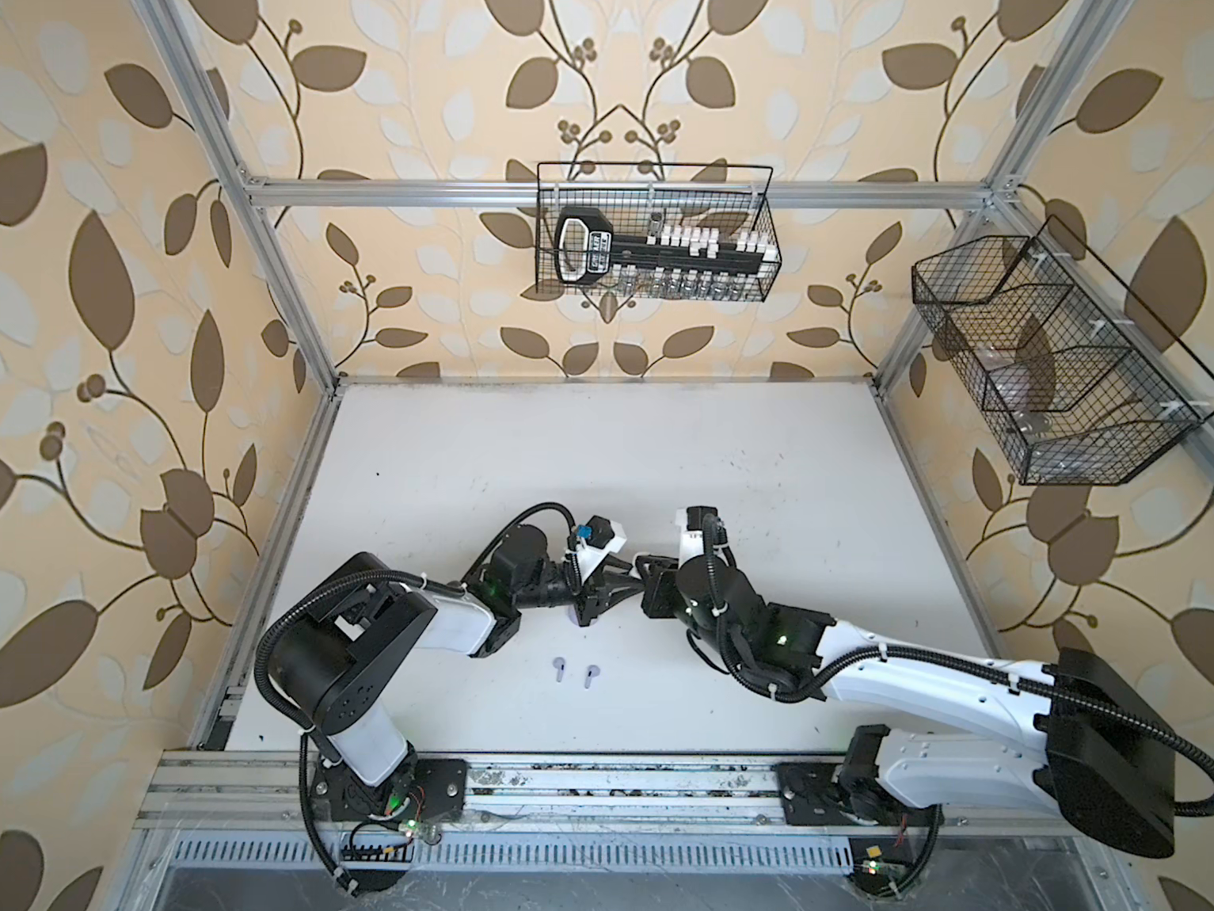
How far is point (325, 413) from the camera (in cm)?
124.3
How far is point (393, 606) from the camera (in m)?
0.501
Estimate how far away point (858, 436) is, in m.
1.131
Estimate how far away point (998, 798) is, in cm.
52.8
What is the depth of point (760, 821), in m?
0.732
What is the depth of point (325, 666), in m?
0.465
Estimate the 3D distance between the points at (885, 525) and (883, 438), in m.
0.213
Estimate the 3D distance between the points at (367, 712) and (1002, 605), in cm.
97.3
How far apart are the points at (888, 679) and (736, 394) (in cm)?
77.3
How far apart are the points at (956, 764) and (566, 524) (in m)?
0.465
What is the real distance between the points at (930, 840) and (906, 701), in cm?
35.6
